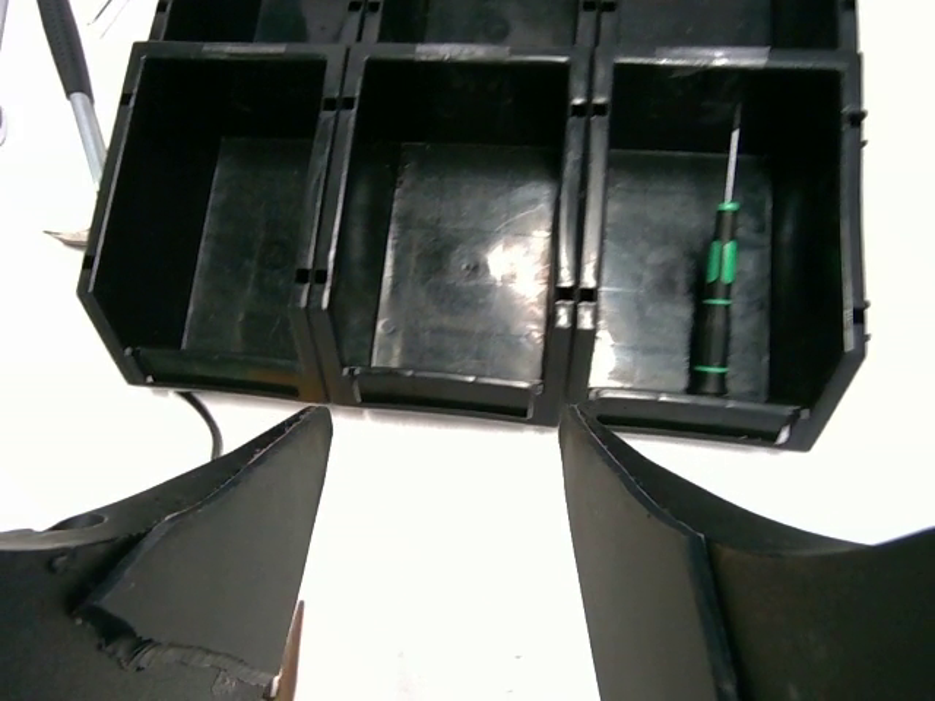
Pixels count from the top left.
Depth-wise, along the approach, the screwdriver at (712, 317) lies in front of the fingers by 12.2 centimeters.
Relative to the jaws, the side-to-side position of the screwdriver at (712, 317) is 13.2 centimeters right.
